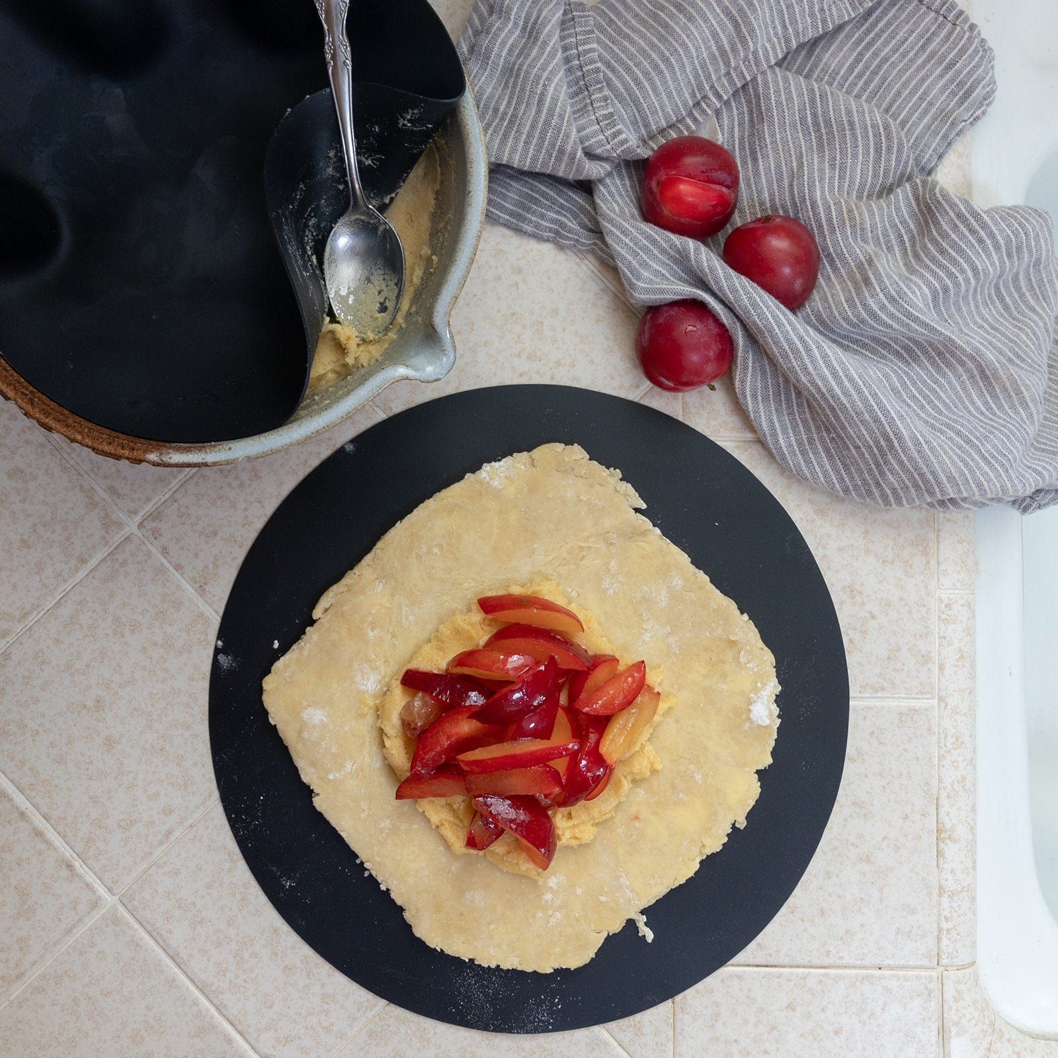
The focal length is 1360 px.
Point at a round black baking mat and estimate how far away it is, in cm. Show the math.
Position in the image: (691, 524)
Edge pixels: (278, 910), (770, 497)
Size in the image = sqrt((770 - 278)^2 + (910 - 497)^2) = 642 px
Physical size ≈ 33.0 cm
Distance = focal length * physical size / size in the image = 1360 * 33.0 / 642 = 69.9 cm
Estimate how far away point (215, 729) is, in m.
0.693
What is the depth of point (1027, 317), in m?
0.723
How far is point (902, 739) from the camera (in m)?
0.717
